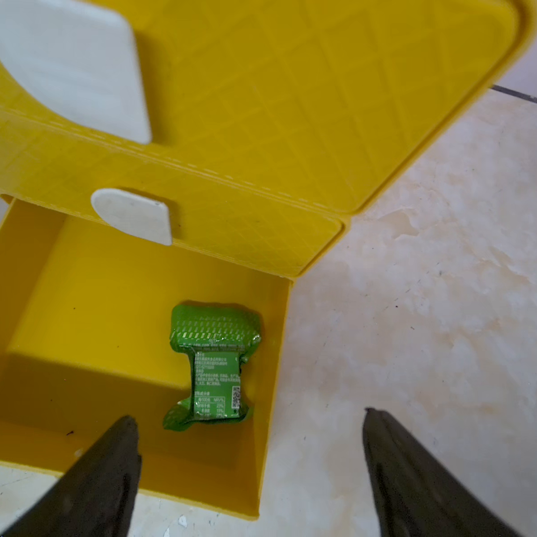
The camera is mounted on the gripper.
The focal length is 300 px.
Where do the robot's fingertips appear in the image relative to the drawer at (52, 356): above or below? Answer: below
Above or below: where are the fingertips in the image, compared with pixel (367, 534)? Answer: above
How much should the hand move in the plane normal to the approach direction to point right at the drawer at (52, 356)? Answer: 14.8cm to the left, 7.1cm down
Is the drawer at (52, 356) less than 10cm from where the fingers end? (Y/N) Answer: N
